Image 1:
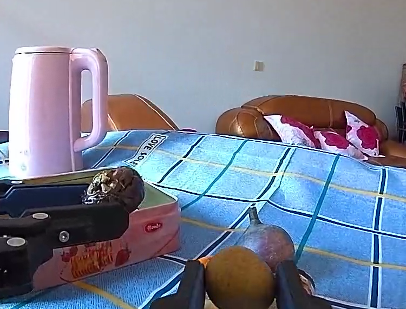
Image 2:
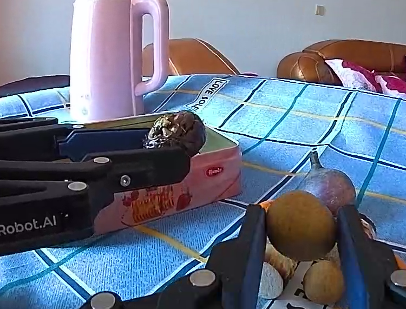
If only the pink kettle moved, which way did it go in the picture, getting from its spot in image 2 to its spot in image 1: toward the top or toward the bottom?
Toward the bottom

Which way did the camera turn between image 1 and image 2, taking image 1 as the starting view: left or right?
Left

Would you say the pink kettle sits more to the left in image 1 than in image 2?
Yes

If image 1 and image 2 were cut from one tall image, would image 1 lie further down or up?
Up

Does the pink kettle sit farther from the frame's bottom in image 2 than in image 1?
Yes

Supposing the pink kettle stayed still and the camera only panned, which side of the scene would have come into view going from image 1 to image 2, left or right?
Left

